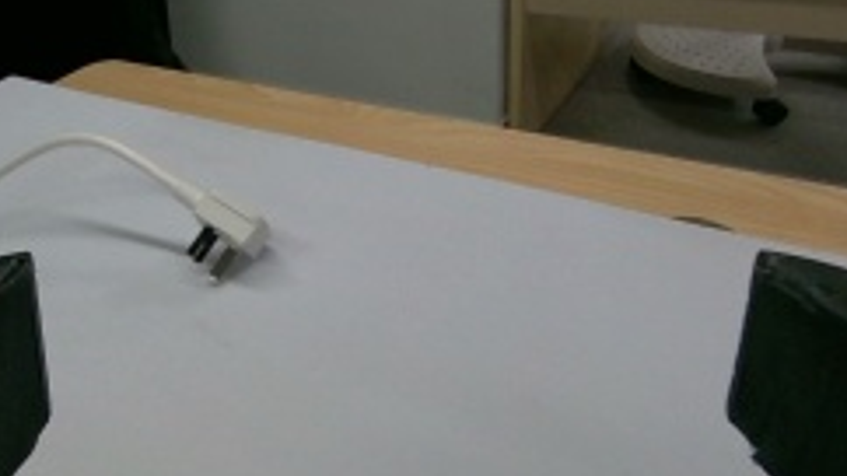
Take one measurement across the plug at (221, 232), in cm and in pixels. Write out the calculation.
Actual size ≈ 3.4 cm
Edges: (196, 207), (246, 256)
Apparent size = √((246 - 196)² + (256 - 207)²) = 70 px
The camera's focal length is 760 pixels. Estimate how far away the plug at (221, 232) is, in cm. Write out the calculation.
Depth = focal length × actual size / apparent size = 760 × 3.4 / 70 = 36.9 cm
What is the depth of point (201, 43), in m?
1.782
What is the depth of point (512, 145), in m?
0.496
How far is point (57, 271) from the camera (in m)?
0.406
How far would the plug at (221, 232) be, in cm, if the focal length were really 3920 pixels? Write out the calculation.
Depth = focal length × actual size / apparent size = 3920 × 3.4 / 70 = 190.4 cm
